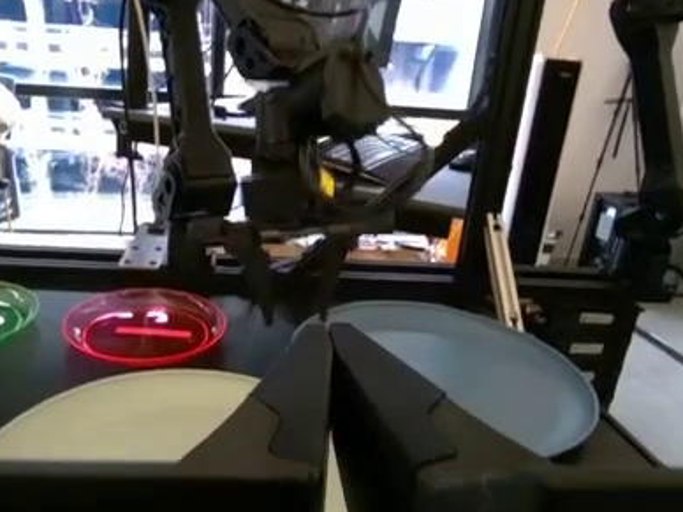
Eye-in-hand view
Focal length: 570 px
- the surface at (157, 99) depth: 0.98 m
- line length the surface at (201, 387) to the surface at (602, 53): 3.40 m
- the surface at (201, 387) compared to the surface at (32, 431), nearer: the surface at (32, 431)
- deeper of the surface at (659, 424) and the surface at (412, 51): the surface at (412, 51)
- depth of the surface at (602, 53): 3.25 m
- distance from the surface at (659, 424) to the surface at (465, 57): 2.13 m
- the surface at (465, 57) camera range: 3.31 m
